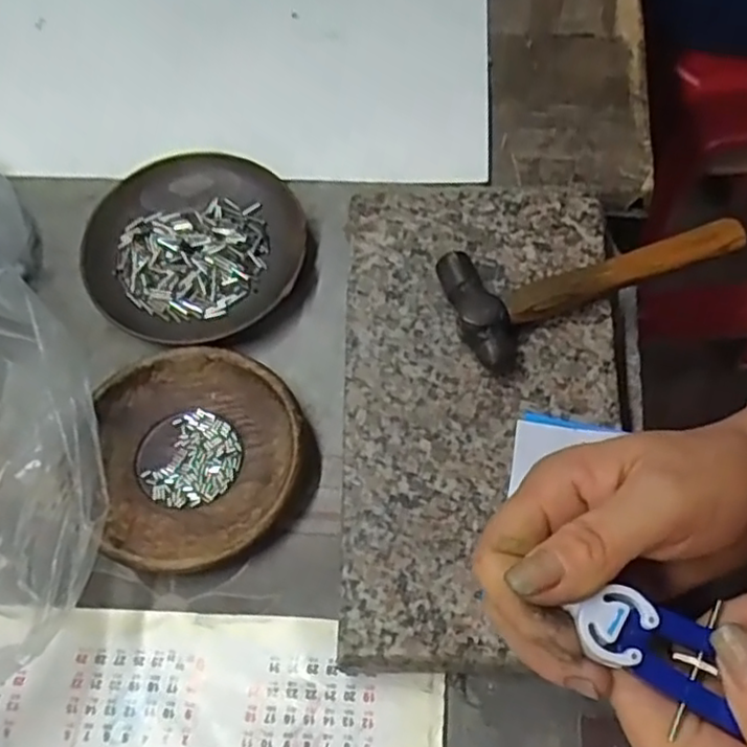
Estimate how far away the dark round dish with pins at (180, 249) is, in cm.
38.8
